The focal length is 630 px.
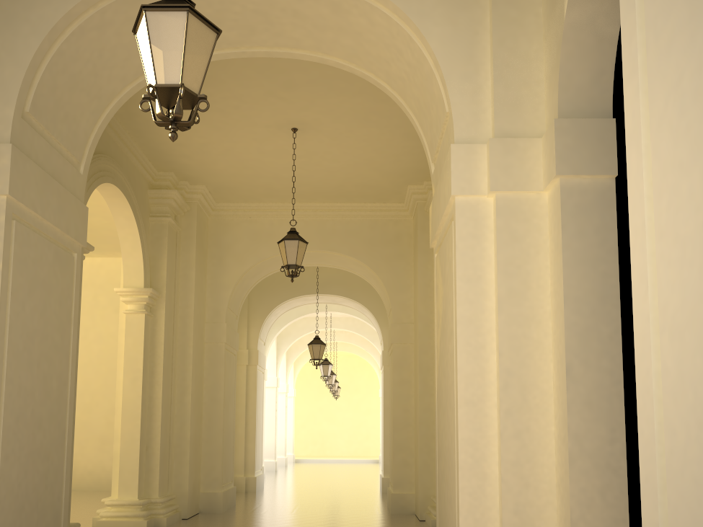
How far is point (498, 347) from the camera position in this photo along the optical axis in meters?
4.78

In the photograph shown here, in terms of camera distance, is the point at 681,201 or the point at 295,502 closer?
the point at 681,201

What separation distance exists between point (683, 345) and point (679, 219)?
31 centimetres

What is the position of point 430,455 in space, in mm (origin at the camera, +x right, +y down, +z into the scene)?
(1539, 3685, 11812)

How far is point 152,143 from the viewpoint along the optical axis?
445 inches

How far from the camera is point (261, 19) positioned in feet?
21.3

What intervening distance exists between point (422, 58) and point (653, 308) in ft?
14.8

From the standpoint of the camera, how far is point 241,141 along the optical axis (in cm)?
1120

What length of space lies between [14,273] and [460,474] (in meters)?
3.96

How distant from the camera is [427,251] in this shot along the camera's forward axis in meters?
12.9

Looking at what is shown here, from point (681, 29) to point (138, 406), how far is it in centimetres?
1088

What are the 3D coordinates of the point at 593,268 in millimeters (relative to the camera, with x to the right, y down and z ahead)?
(1744, 41, 4615)

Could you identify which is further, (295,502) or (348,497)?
(348,497)

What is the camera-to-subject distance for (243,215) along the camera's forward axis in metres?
14.1

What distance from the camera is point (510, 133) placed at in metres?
5.22

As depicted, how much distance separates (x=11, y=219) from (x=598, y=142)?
15.2 ft

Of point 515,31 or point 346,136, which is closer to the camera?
point 515,31

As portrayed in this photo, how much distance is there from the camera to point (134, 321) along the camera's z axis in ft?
37.4

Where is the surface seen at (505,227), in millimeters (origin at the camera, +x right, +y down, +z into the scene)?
(1199, -271, 5016)

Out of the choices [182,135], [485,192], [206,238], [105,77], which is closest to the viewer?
[485,192]

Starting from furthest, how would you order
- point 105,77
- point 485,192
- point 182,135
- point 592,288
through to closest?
point 182,135 > point 105,77 > point 485,192 > point 592,288

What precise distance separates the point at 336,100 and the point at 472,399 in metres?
6.28

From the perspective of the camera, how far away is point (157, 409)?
11.3 metres
